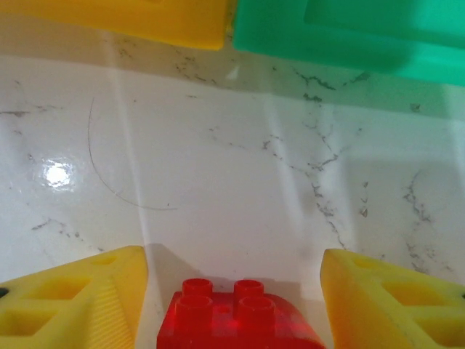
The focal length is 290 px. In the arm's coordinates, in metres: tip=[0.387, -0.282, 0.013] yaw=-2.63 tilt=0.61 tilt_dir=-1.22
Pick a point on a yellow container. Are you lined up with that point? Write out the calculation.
Yellow container: pixel (191, 23)
Where the gripper would land if lowered straight down: (233, 261)
Error right in the picture ~ -0.014 m
Error up in the picture ~ 0.064 m
Picture right, in the arm's axes = (cos(yaw), sin(yaw)) = (cos(-2.63), sin(-2.63)) = (-0.872, -0.490)
Picture up, in the arm's axes = (-sin(yaw), cos(yaw)) = (0.490, -0.872)
Move = error right * picture right + error up * picture up = -0.014 * (-0.872, -0.490) + 0.064 * (0.490, -0.872) = (0.044, -0.049) m
Goal = tip + move = (0.387, -0.282) + (0.044, -0.049) = (0.431, -0.331) m
Distance to move = sqrt(0.044**2 + (-0.049)**2) = 0.066 m
Lined up (within 0.02 m)? 0.066 >= 0.02, so no
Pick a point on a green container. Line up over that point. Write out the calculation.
Green container: pixel (404, 38)
Where the gripper would land if lowered straight down: (233, 261)
Error right in the picture ~ 0.038 m
Error up in the picture ~ 0.061 m
Picture right, in the arm's axes = (cos(yaw), sin(yaw)) = (cos(-2.63), sin(-2.63)) = (-0.872, -0.490)
Picture up, in the arm's axes = (-sin(yaw), cos(yaw)) = (0.490, -0.872)
Move = error right * picture right + error up * picture up = 0.038 * (-0.872, -0.490) + 0.061 * (0.490, -0.872) = (-0.003, -0.072) m
Goal = tip + move = (0.387, -0.282) + (-0.003, -0.072) = (0.384, -0.354) m
Distance to move = sqrt((-0.003)**2 + (-0.072)**2) = 0.072 m
Already lined up (within 0.02 m)? 0.072 >= 0.02, so no
